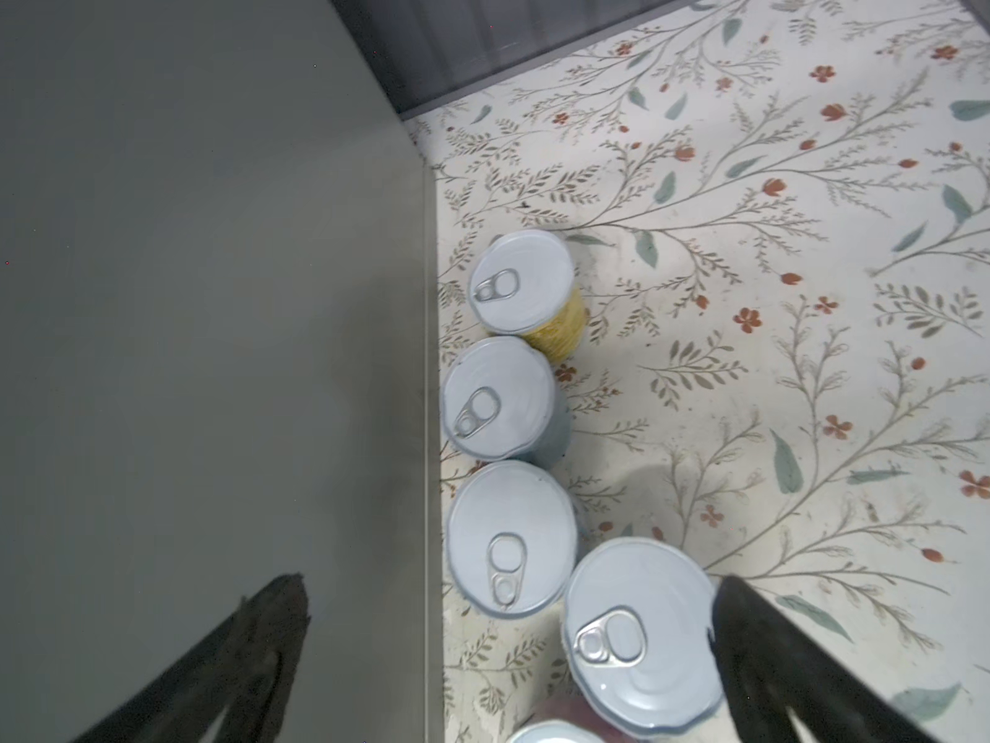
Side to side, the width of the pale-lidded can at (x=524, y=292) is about 0.087 m.
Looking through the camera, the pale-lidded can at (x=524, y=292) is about 0.278 m away.
